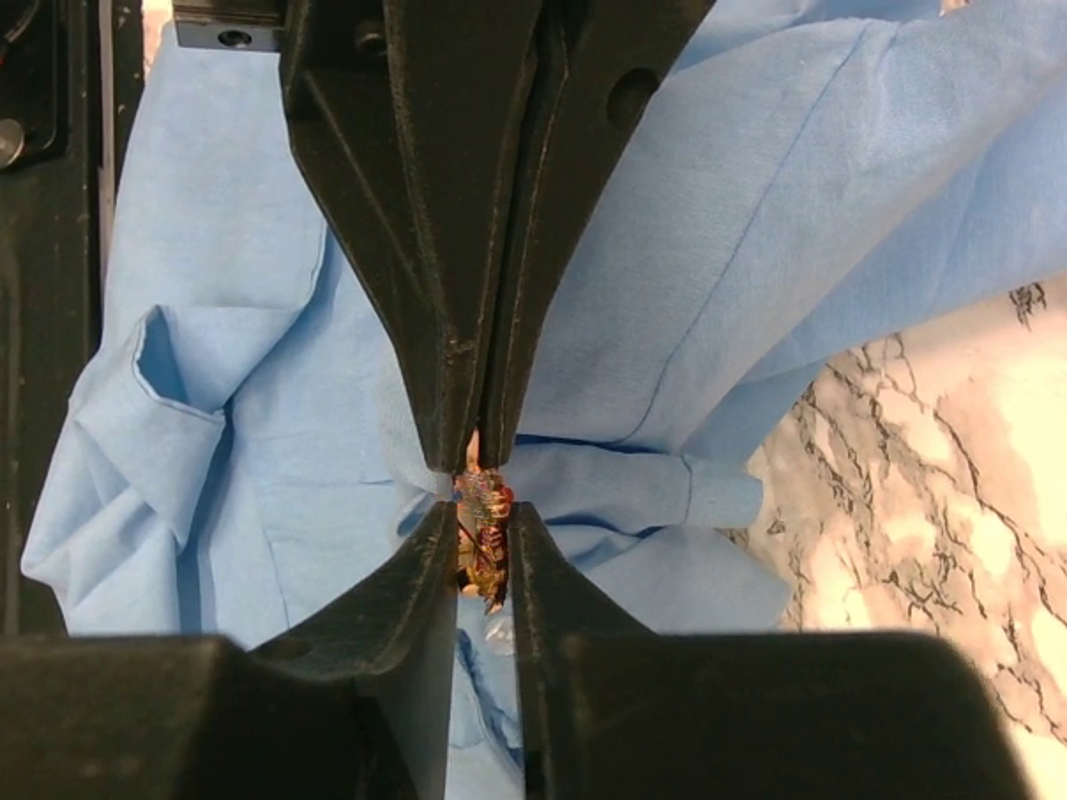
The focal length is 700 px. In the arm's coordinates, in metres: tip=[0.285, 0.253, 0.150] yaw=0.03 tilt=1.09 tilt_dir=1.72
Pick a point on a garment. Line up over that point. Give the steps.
Garment: at (845, 172)
Spot straight below the gripper: (485, 519)
Gap right in the picture: about 0.082 m
Gap up in the picture: about 0.078 m
Picture right, in the arm's axes = (cos(yaw), sin(yaw)) = (cos(0.03), sin(0.03)) = (1.000, 0.030)
Picture up, in the arm's axes = (-sin(yaw), cos(yaw)) = (-0.030, 1.000)
Move = gap right * picture right + gap up * picture up = 0.082 * (1.000, 0.030) + 0.078 * (-0.030, 1.000) = (0.080, 0.080) m
New position = tip + move = (0.285, 0.253) + (0.080, 0.080) = (0.365, 0.333) m
Distance to move = sqrt(0.080^2 + 0.080^2) = 0.113 m
Already lined up (within 0.02 m)? 0.113 >= 0.02, so no
